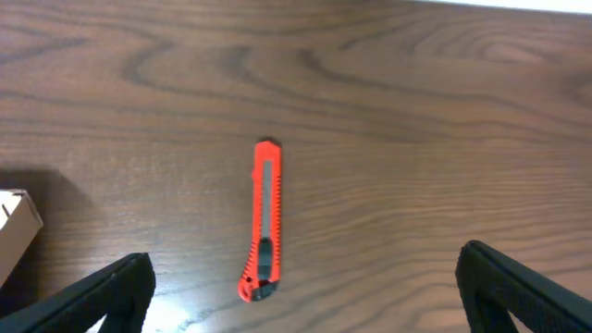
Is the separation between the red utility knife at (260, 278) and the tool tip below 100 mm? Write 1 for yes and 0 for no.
0

